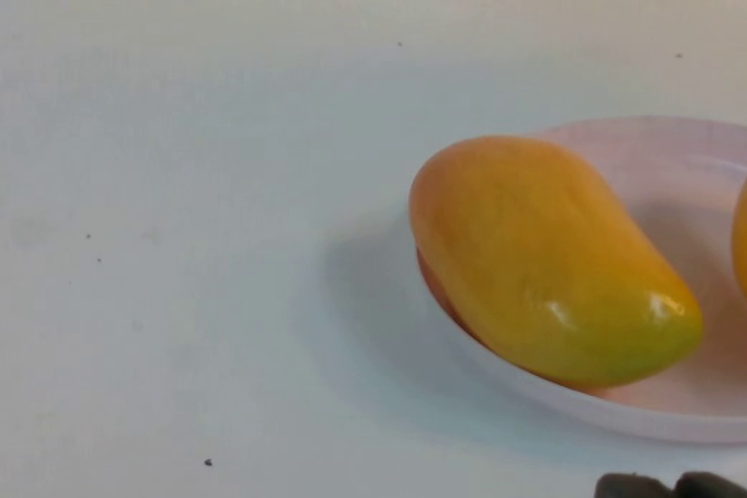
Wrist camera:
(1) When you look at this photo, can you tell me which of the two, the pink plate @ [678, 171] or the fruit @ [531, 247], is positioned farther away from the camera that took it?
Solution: The pink plate is the more distant one.
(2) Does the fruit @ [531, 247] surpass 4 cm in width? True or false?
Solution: true
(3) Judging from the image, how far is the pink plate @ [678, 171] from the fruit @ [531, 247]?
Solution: Straight line: 15.2 cm.
